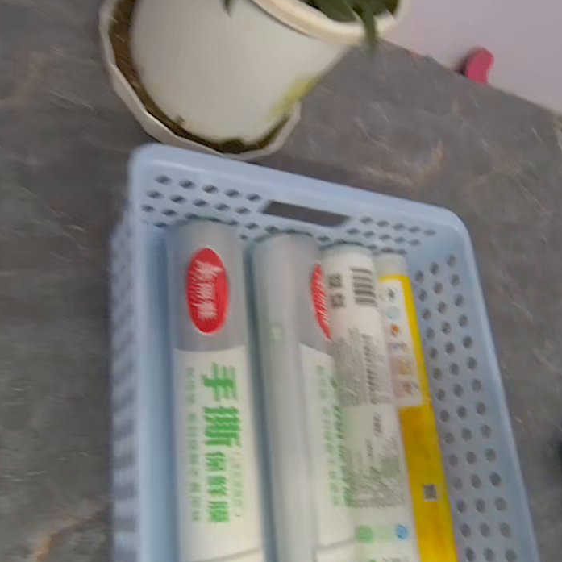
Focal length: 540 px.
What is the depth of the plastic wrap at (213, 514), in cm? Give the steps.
Real span ≈ 4.6 cm
Endpoints: (178, 516), (260, 512)
Span in pixels = sqrt((260 - 178)^2 + (516 - 512)^2) = 82 px
Distance = focal length * real span / span in pixels = 540 * 4.6 / 82 = 30.3 cm
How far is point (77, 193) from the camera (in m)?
0.362
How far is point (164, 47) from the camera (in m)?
0.366
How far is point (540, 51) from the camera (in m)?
0.645
